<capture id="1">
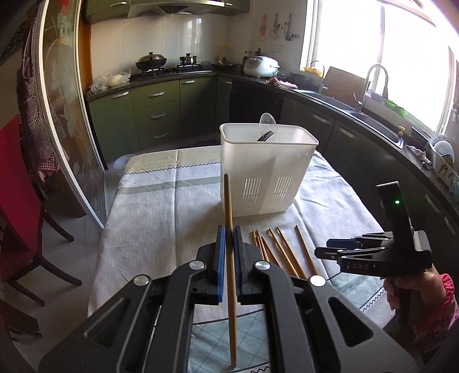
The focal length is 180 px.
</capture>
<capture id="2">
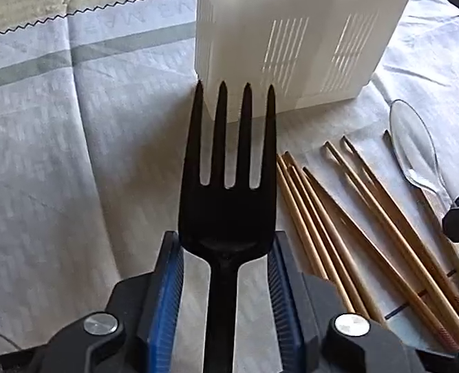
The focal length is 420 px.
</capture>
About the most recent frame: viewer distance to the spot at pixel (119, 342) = 3.2 in
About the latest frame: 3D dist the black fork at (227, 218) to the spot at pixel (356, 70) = 9.0 in
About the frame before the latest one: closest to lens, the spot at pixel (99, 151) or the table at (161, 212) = The table at (161, 212)
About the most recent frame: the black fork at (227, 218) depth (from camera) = 4.6 in
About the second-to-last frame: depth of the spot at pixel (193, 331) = 6.9 in
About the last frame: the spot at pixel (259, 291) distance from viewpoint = 9.8 in
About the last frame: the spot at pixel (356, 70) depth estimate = 11.8 in
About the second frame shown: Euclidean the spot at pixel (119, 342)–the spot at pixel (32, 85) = 11.4 in
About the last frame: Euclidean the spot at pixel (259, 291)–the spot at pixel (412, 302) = 3.9 in
